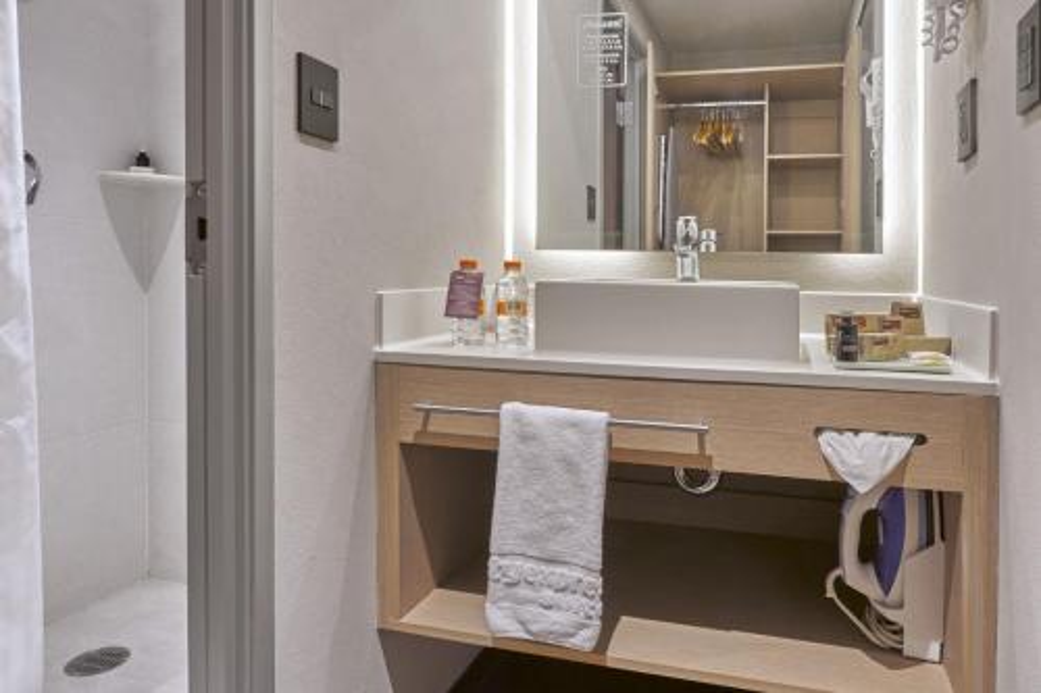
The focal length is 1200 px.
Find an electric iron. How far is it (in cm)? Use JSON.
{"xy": [894, 569], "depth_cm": 217.7}
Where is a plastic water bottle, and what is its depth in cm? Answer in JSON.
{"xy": [513, 306], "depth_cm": 259.2}
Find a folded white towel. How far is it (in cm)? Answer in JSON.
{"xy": [548, 527], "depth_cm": 216.9}
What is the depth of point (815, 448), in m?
2.039
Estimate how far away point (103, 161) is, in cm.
315.9
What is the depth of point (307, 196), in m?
2.052
